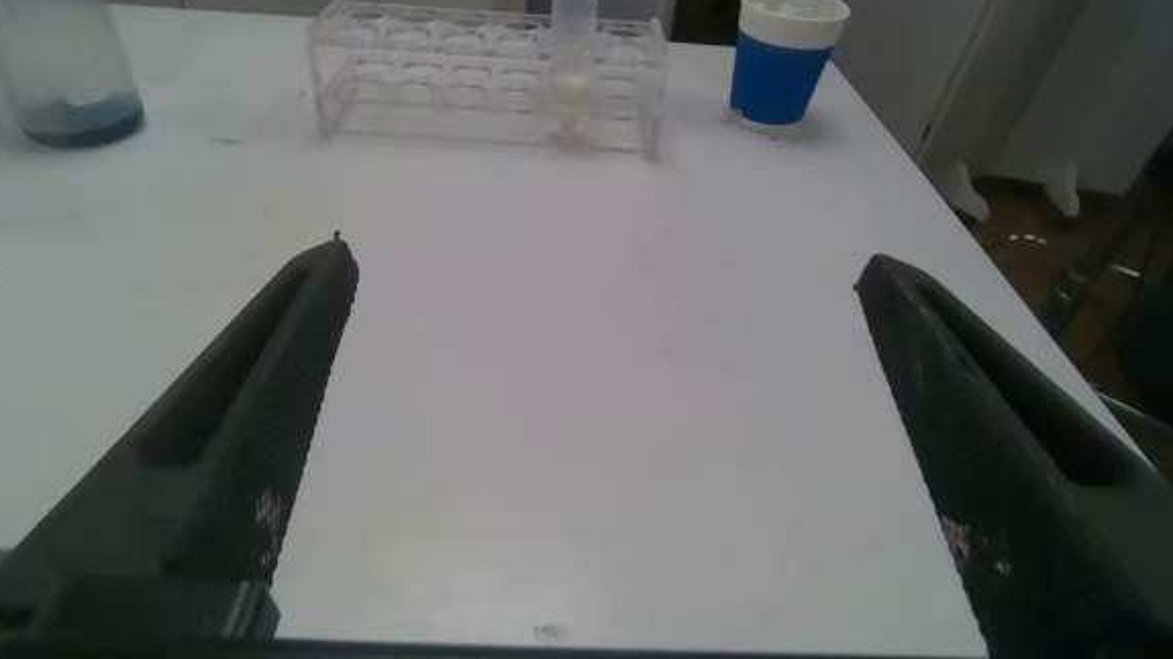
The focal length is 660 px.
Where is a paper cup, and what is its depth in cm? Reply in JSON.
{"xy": [790, 19], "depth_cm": 45.4}
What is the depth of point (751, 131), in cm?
51.4
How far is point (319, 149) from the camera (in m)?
0.453
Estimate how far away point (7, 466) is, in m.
0.253
